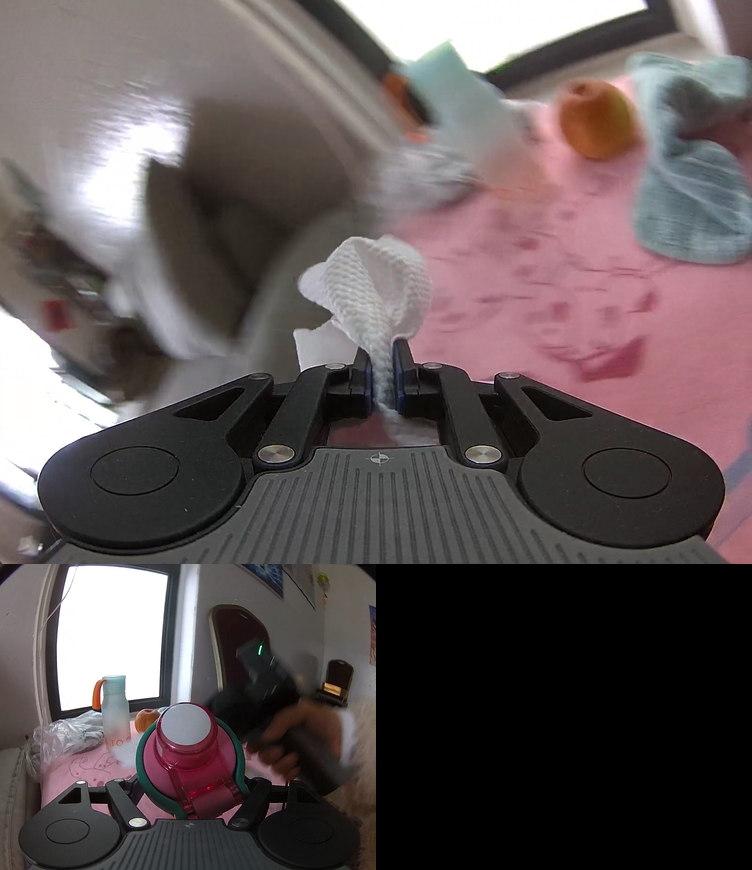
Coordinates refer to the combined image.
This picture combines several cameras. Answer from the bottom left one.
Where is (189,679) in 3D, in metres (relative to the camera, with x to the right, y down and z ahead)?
(-0.002, -0.179, 0.628)

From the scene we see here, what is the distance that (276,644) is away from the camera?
0.859 m

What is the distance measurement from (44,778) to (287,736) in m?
0.415

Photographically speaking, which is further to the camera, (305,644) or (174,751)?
(305,644)

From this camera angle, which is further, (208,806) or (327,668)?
(327,668)

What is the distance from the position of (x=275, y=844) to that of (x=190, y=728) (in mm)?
70

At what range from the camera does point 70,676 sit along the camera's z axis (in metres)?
0.475

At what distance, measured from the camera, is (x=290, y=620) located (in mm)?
882

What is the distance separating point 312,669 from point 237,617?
1.268 metres

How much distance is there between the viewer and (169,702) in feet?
2.391

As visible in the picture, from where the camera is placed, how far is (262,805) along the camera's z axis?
0.073 meters

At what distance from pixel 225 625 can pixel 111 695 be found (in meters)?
0.489

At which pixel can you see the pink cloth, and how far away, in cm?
(87,766), 30.2 cm

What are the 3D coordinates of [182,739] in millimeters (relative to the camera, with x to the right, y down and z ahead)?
(-4, 6, 93)

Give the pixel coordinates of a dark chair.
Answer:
(237,644)

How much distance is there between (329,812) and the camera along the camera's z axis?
2.09 inches

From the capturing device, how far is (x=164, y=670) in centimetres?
67.0

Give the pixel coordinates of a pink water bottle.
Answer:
(190, 752)

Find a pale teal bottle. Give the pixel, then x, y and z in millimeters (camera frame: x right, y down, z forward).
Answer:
(115, 710), at (-157, -38, 343)

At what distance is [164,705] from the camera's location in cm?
71.8

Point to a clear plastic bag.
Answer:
[68,733]

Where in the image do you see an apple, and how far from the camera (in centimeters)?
(147, 717), 43.5 centimeters

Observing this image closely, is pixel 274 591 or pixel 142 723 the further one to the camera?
pixel 274 591
